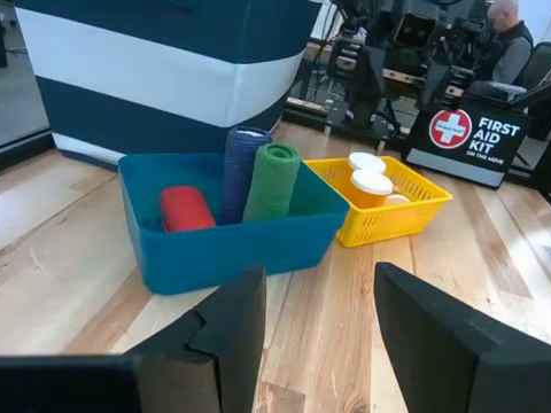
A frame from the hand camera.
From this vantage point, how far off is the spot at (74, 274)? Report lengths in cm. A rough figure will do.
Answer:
around 30 cm
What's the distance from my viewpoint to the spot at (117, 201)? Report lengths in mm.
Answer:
around 397 mm
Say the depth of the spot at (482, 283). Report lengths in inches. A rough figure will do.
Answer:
around 15 in
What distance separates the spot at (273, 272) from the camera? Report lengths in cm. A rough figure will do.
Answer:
around 34 cm
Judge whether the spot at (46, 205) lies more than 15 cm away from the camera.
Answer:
yes
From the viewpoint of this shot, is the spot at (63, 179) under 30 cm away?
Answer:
no
